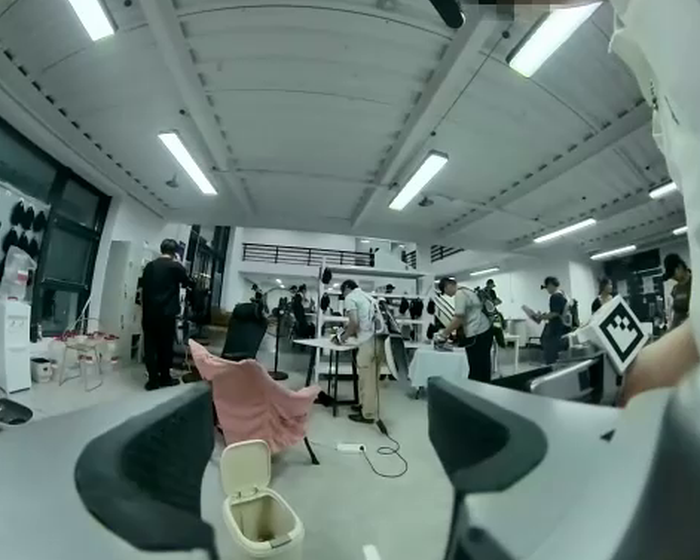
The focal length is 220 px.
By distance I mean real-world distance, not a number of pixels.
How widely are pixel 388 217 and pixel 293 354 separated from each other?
318.5 centimetres

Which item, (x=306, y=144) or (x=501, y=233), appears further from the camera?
(x=501, y=233)

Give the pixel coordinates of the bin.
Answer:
(259, 538)

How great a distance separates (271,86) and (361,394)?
3070 millimetres

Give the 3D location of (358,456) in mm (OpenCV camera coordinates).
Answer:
(100, 1396, 1532)

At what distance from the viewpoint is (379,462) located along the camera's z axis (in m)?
1.459

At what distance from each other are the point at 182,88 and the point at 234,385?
2.206m

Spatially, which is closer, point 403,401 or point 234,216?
point 403,401

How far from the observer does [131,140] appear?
5.506ft

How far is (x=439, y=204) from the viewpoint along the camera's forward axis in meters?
3.627

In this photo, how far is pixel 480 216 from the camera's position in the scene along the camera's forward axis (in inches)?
142.41

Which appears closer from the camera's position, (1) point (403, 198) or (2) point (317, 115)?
(2) point (317, 115)

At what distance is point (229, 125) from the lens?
1.845 m

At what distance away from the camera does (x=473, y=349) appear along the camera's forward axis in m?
2.669

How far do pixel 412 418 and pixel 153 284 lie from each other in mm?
3232

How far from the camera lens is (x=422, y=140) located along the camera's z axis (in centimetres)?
216.0

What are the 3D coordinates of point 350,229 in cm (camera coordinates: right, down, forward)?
(0.8, -101.3, 441.9)

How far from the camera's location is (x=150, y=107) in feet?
4.415
